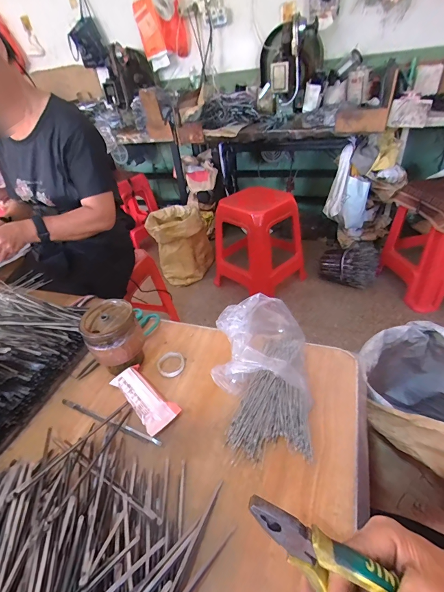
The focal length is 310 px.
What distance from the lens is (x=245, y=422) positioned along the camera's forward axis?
0.42 metres

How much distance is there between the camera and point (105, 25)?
2.08m

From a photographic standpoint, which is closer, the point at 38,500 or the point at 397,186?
the point at 38,500

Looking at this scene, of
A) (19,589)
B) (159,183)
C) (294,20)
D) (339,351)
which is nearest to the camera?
(19,589)

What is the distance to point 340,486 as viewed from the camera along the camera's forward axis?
1.179 feet

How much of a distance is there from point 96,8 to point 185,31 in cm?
66.5

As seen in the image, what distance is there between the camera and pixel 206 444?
1.369 feet

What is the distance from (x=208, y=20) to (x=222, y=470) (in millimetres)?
2342

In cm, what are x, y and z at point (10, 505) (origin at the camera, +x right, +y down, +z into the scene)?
(-21.6, 21.4, 31.4)

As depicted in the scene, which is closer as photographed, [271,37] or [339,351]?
[339,351]

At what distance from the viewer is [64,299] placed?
2.401 feet

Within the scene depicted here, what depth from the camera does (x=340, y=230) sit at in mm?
1955

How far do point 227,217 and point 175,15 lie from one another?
139.5 cm

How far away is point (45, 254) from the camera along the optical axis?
809 mm

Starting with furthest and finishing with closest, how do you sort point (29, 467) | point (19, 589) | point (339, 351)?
1. point (339, 351)
2. point (29, 467)
3. point (19, 589)

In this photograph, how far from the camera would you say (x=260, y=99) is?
6.142 ft

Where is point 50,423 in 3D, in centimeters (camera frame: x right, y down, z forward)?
(-25.9, 19.2, 46.4)

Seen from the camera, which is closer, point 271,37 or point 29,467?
point 29,467

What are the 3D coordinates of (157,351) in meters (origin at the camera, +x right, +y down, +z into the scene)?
(-0.116, 0.101, 0.555)

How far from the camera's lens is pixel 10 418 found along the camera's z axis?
1.452 feet

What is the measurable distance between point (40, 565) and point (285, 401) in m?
0.32

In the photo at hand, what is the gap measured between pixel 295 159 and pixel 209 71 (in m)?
0.79

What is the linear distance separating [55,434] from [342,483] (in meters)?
0.39
